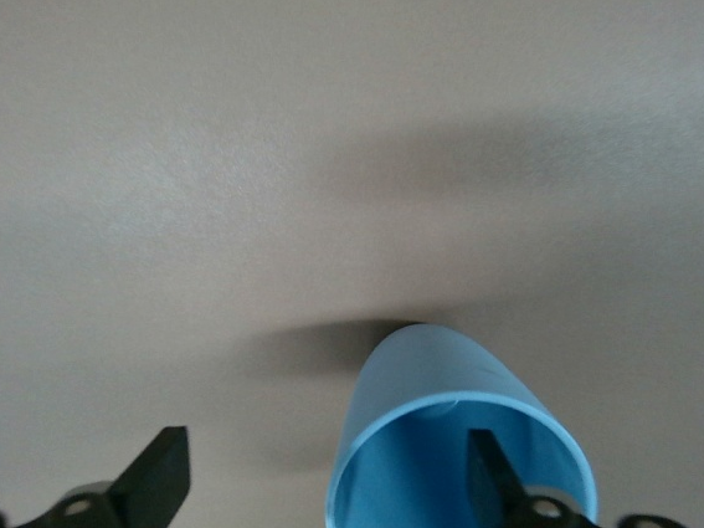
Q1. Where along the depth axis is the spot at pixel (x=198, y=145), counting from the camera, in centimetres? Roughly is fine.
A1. 21 centimetres or so.

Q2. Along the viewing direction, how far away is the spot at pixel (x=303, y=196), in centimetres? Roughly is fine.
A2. 22 centimetres or so.

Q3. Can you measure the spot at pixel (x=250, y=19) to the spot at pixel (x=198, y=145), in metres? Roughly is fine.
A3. Looks like 0.06 metres.

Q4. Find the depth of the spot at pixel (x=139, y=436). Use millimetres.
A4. The spot at pixel (x=139, y=436) sits about 240 millimetres away.

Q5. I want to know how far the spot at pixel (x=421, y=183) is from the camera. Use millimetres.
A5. The spot at pixel (x=421, y=183) sits about 215 millimetres away.

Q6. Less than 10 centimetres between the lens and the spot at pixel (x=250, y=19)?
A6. no

